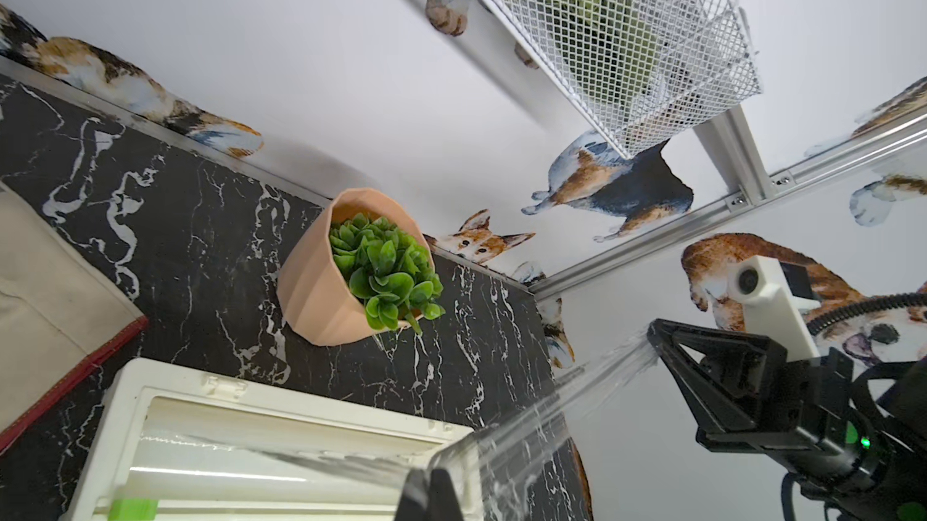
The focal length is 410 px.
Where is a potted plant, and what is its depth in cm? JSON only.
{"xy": [358, 278], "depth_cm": 35.1}
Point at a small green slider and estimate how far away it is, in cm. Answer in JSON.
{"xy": [131, 509], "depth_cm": 22.9}
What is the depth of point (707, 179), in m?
0.650
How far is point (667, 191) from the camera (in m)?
0.664
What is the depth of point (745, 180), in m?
0.598
